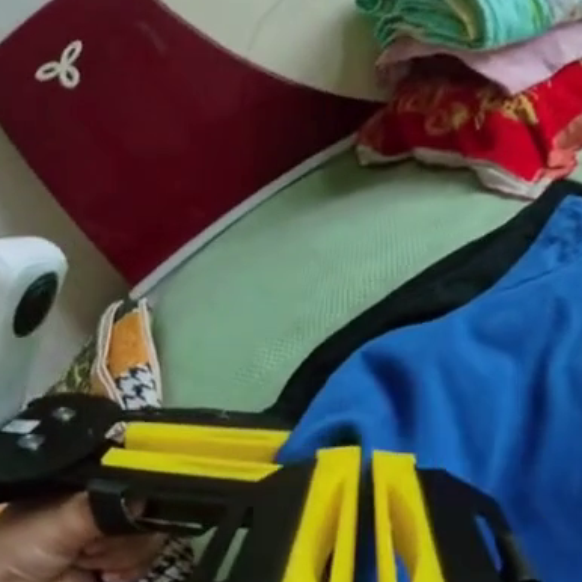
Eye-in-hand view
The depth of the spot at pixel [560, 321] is 0.215 metres.
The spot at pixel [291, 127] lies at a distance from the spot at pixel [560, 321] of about 0.713 metres.
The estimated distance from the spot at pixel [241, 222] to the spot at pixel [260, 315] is 0.356 metres.
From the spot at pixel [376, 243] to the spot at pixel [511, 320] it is 0.342 metres.
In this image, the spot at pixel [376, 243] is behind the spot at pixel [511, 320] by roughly 0.333 metres.
